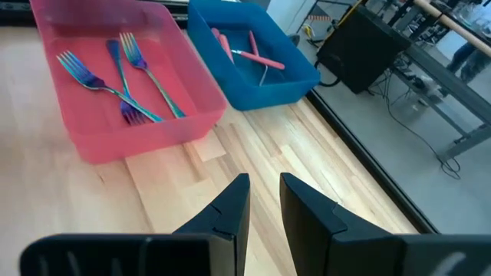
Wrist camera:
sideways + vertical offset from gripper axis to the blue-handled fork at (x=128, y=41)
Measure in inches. left 8.1 inches, up 2.5 inches
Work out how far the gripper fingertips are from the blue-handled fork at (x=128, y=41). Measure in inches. 16.2 inches
